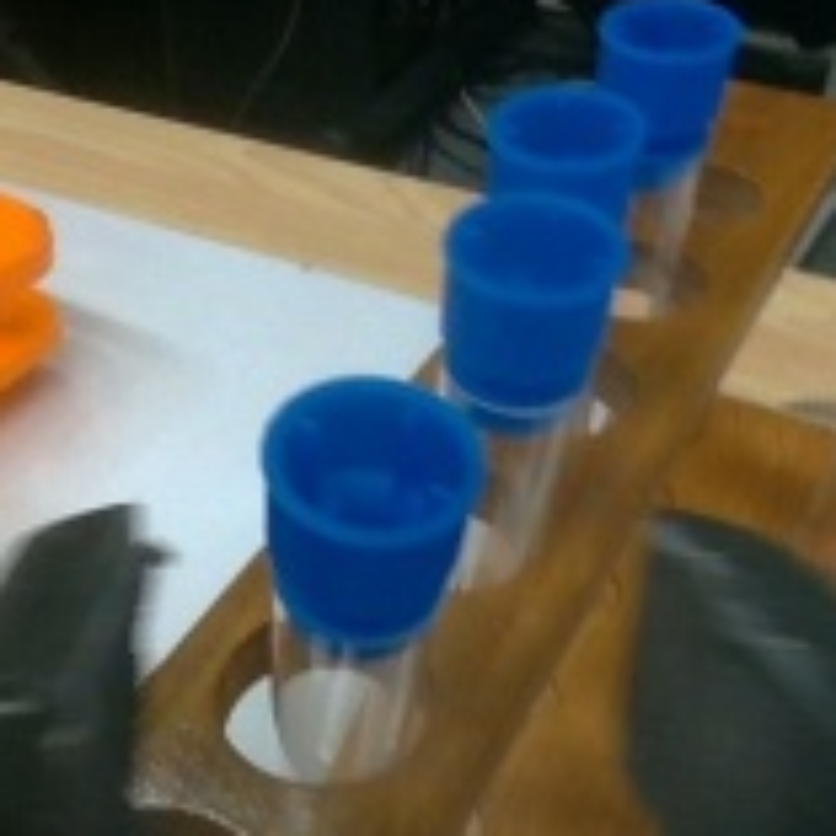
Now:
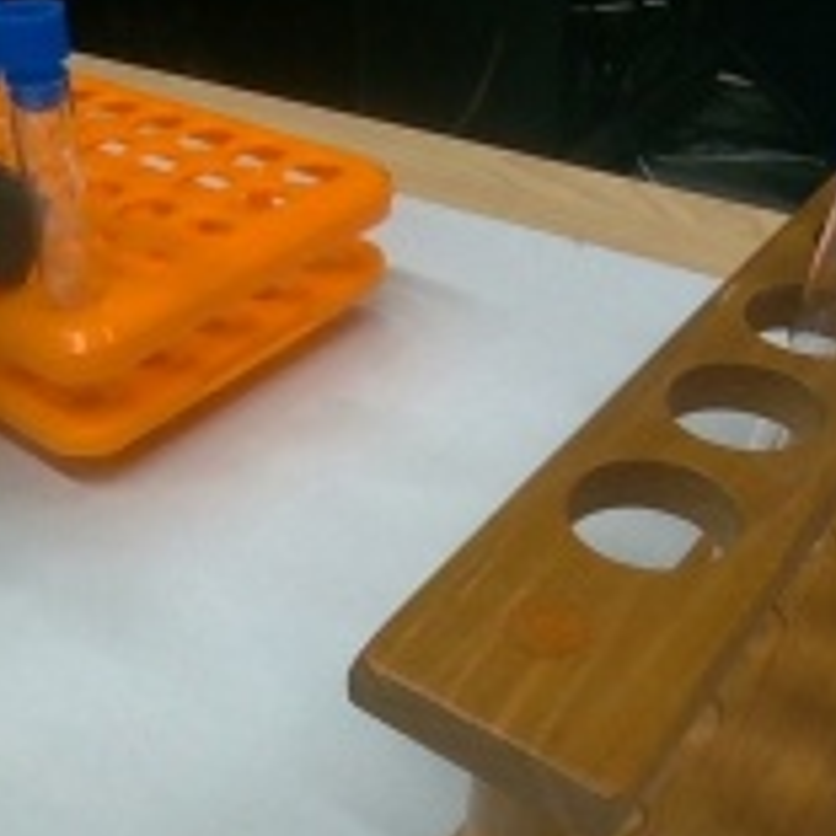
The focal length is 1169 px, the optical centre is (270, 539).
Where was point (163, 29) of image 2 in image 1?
out of view
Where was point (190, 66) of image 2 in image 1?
out of view
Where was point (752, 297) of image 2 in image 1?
hidden
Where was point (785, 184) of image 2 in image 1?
hidden
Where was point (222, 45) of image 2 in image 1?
out of view
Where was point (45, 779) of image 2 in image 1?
out of view
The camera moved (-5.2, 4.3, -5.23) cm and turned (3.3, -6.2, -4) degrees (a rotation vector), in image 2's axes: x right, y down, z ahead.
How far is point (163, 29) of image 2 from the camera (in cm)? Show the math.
Match in image 1: out of view, so can't triangulate
Depth by eye ≈ 157.6 cm
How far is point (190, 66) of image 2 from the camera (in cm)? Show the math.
Match in image 1: out of view, so can't triangulate
Depth by eye ≈ 161.2 cm
